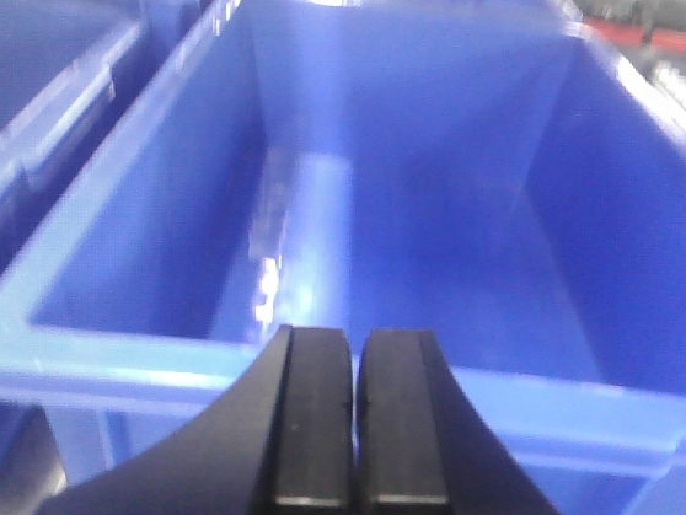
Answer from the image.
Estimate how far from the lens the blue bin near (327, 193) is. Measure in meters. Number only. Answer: 0.603
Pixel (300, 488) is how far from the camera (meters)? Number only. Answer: 0.081
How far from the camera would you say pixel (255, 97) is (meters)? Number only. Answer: 0.605
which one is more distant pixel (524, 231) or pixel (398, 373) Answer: pixel (524, 231)
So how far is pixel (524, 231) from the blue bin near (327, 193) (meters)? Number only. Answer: 0.196
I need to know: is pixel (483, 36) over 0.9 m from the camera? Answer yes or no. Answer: no
